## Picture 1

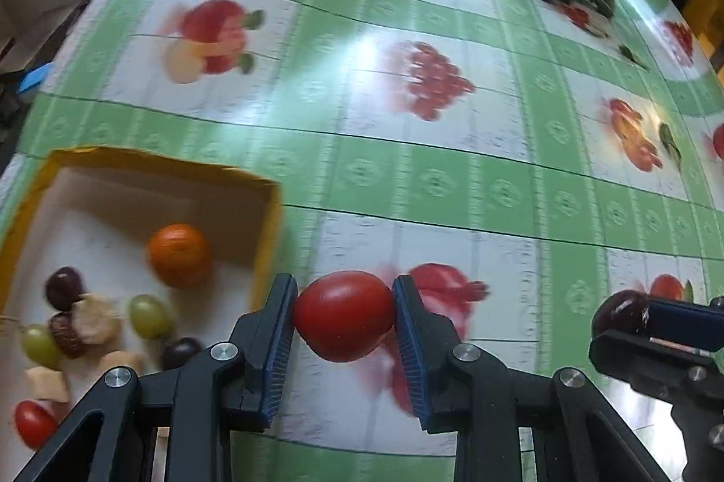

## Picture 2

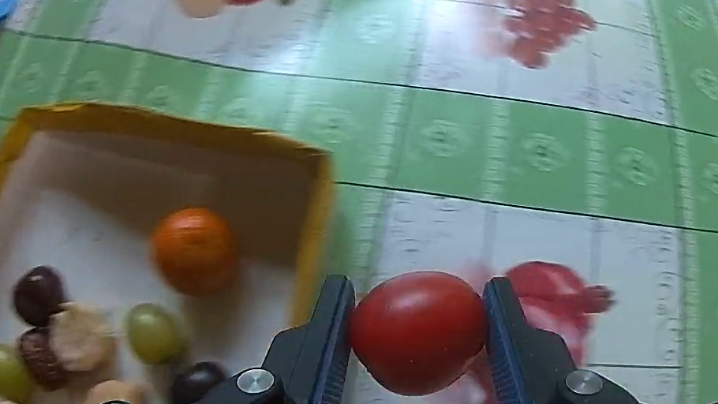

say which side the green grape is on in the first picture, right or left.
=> left
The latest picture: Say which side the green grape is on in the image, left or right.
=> left
